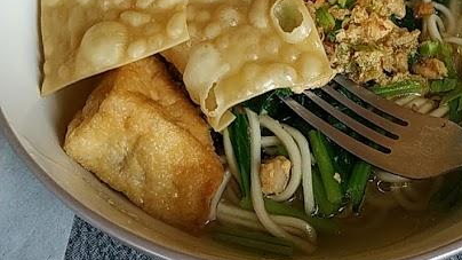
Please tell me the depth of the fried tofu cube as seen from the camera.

14.7 in

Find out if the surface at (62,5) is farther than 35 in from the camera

no

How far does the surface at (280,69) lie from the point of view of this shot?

14.9 in

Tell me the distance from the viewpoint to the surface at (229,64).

14.9 in

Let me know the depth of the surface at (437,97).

16.7 in

